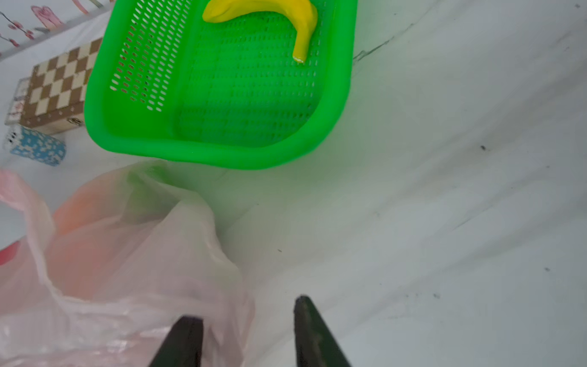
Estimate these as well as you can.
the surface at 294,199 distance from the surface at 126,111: 20.5 centimeters
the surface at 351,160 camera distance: 27.8 centimeters
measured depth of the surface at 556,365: 22.4 centimeters
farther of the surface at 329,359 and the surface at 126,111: the surface at 126,111
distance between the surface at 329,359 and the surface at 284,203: 21.6 centimeters
